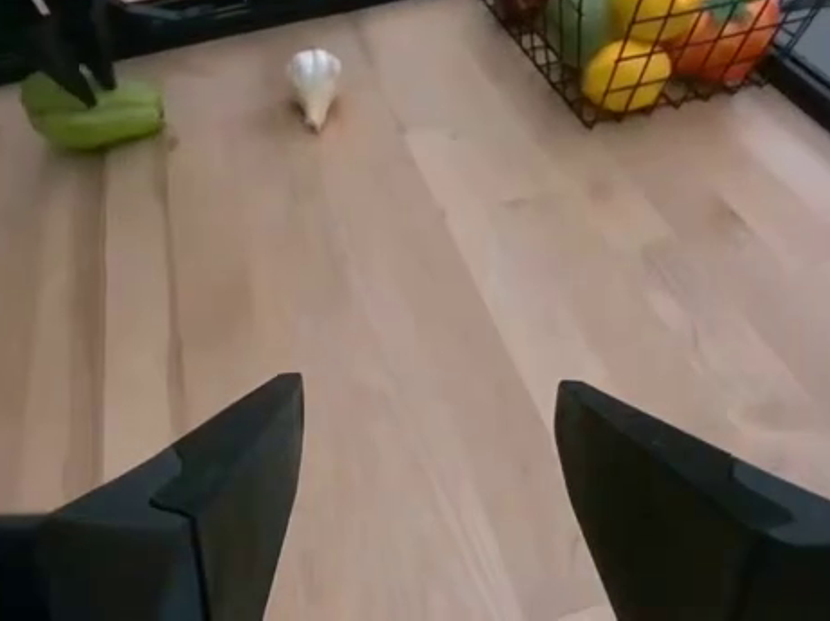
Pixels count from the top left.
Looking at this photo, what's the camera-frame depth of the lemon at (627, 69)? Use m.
~0.427 m.
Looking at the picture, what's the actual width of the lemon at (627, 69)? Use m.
~0.058 m.
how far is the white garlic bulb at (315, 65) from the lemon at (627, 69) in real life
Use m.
~0.238 m.
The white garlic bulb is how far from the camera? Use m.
~0.467 m.
